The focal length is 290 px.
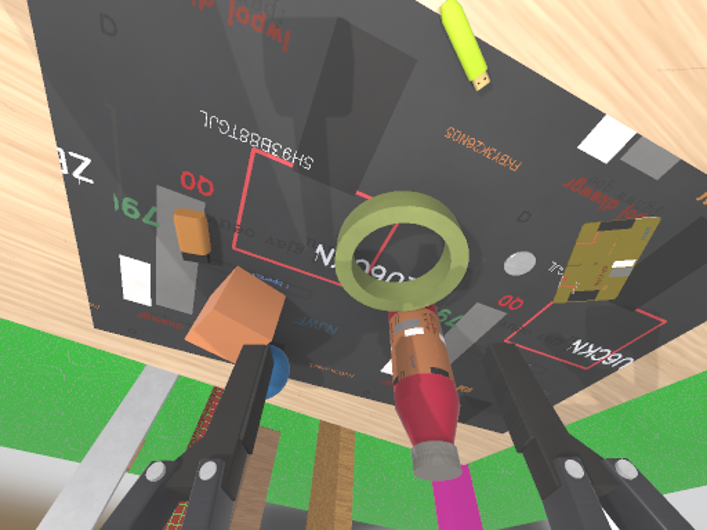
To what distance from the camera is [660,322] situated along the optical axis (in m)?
0.286

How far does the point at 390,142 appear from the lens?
0.634 feet

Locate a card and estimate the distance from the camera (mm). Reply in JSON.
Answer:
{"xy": [604, 258], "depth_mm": 242}

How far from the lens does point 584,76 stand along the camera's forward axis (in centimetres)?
16.8

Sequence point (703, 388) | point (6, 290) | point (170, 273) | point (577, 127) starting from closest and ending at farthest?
point (577, 127) < point (170, 273) < point (6, 290) < point (703, 388)

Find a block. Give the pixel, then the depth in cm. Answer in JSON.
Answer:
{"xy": [238, 316], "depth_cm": 23.3}

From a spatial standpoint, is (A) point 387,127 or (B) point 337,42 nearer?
(B) point 337,42

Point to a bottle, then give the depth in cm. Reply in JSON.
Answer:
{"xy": [425, 392], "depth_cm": 20.3}

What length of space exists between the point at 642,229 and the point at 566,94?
0.131 metres

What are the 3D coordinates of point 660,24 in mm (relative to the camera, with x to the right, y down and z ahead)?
(160, -126, 153)

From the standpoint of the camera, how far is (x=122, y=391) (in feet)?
6.972

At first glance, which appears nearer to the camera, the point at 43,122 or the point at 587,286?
the point at 43,122

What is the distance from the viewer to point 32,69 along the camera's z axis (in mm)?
177

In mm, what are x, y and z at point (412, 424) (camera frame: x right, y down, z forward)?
(40, 108, 199)

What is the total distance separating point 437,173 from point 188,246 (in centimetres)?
20.1

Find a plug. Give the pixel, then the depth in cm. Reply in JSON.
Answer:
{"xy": [464, 43], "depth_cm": 15.4}

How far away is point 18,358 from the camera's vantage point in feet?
6.266

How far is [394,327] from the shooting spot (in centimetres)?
26.2

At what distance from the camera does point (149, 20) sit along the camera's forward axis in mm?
159

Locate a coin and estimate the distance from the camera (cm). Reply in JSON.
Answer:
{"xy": [519, 262], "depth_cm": 24.6}

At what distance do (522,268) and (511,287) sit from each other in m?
0.024

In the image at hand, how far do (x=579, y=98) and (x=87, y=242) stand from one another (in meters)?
0.381
